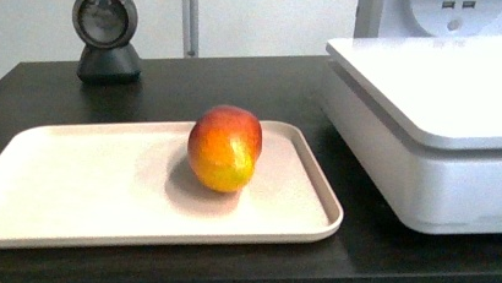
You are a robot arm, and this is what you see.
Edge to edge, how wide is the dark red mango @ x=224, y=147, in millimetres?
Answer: 60 millimetres
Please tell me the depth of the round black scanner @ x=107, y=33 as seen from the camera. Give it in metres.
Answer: 0.707 metres
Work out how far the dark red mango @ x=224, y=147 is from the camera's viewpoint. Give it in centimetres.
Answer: 39.6 centimetres
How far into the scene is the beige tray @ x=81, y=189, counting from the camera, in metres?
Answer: 0.441 metres
